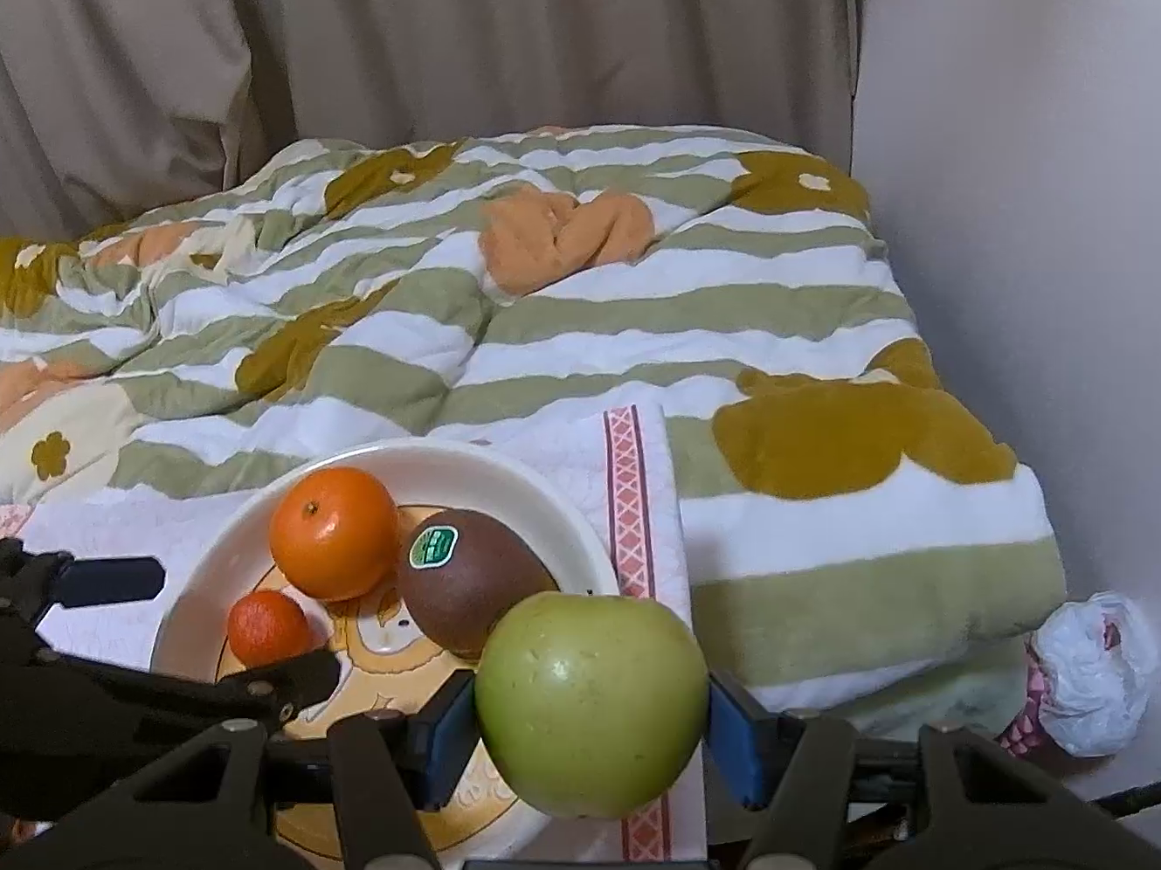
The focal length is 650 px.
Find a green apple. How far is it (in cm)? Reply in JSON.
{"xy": [590, 717], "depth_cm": 11.3}
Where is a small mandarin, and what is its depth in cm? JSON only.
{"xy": [269, 627], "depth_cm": 23.9}
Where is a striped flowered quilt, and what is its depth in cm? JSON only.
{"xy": [493, 324], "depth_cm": 69.9}
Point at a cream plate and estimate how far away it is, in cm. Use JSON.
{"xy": [493, 468], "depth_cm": 27.6}
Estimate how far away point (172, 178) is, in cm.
102.0
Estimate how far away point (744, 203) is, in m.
0.783
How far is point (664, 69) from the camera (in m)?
1.032
